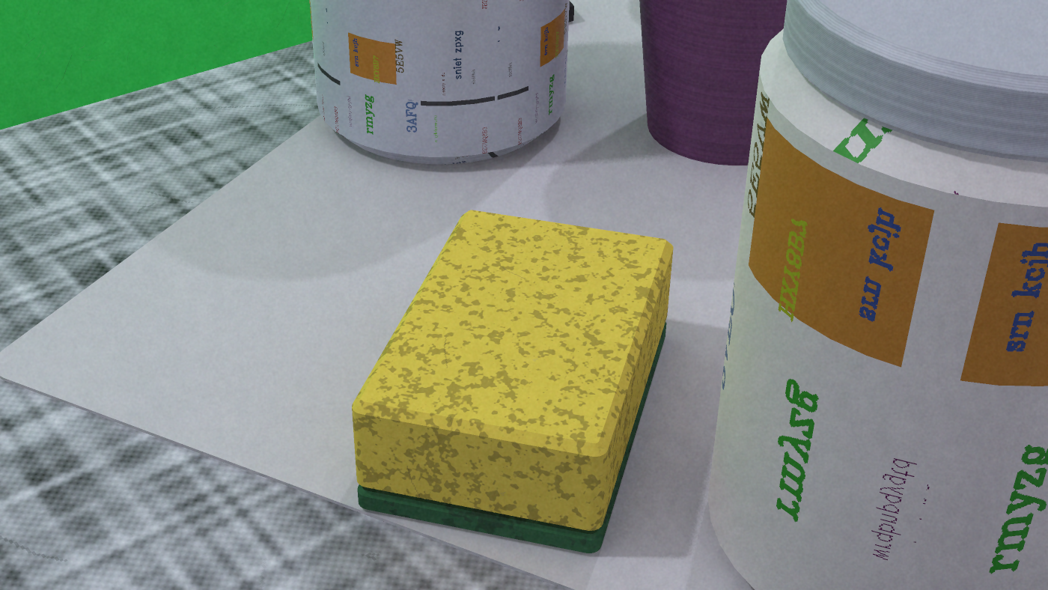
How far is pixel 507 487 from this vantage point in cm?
31.0

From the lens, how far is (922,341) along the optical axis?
0.243m

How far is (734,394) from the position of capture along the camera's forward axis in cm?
29.1

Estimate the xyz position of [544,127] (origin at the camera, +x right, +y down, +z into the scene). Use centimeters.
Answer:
(0.7, -5.6, 47.0)

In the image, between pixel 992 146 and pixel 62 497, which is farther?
pixel 62 497

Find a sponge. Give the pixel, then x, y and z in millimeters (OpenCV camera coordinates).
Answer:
(516, 381), at (-2, 20, 317)

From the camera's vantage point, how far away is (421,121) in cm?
44.8

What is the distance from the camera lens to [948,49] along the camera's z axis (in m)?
0.225

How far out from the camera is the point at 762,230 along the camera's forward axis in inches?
10.40

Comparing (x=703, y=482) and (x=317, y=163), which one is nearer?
(x=703, y=482)

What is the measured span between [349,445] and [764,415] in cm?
11.4

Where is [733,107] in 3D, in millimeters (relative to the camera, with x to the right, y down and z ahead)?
(68, -60, 451)

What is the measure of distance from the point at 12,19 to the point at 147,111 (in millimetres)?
386

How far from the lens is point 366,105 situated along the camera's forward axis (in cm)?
45.2

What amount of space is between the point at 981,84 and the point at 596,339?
0.132 metres

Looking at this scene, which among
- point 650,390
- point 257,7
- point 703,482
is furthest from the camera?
point 257,7

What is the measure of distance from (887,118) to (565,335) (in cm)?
11.9

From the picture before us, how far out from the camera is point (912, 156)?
23.0cm
